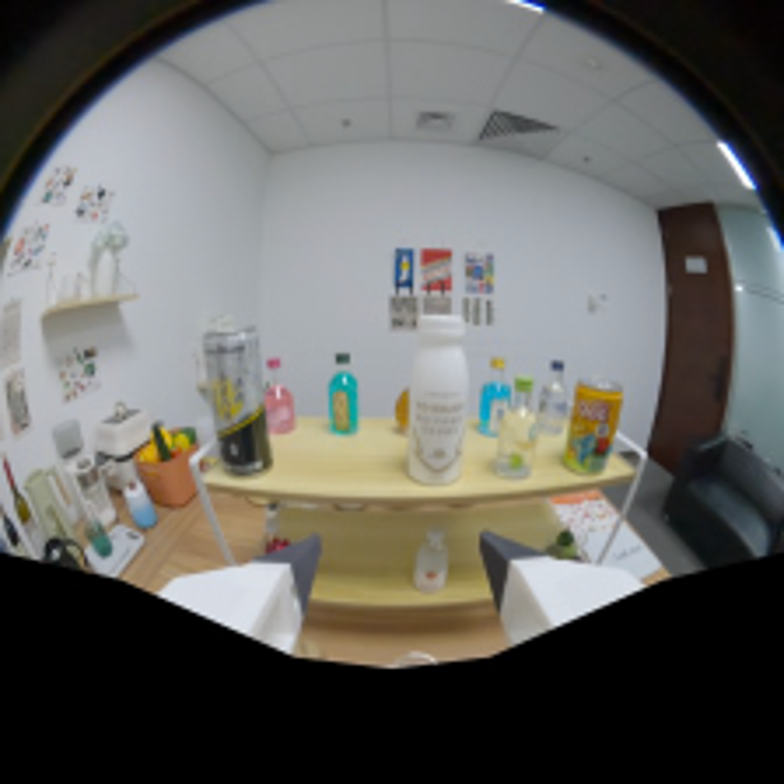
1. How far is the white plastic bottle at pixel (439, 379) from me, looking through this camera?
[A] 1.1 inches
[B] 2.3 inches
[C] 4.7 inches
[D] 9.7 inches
D
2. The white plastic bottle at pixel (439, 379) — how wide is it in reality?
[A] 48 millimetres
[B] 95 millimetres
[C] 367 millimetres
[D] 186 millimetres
A
